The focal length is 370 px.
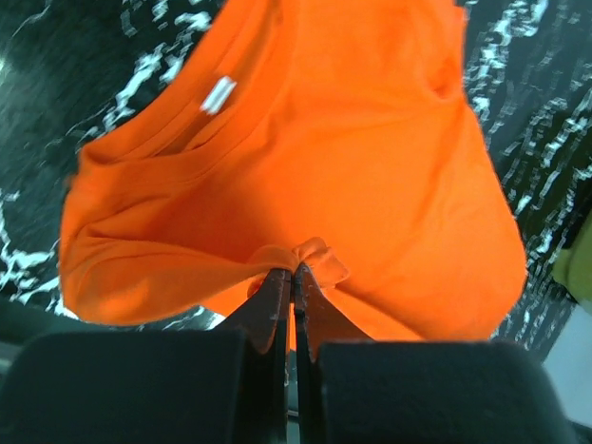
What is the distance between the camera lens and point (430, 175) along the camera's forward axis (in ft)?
1.323

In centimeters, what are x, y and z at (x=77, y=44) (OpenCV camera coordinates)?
(-13.4, -10.9, 22.7)

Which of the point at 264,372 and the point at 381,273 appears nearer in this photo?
the point at 264,372

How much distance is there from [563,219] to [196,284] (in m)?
0.651

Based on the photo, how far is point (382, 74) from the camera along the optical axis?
33.4 centimetres

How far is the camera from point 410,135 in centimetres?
38.0

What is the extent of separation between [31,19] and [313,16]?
0.627ft

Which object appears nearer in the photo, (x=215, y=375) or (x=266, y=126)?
(x=215, y=375)

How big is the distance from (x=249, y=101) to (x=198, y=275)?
13.9cm

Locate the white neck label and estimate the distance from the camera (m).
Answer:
(219, 94), 0.270 m

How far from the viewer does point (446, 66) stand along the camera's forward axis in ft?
1.215

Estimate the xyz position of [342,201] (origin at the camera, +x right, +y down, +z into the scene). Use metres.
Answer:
(0.045, -0.020, 0.357)

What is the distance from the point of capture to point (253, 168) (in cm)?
29.8

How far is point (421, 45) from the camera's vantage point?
34.5 centimetres

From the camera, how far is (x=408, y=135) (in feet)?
1.243

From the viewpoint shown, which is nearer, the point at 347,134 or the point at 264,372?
the point at 264,372

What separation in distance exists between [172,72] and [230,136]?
59 millimetres

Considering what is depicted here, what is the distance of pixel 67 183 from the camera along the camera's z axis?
0.802 ft
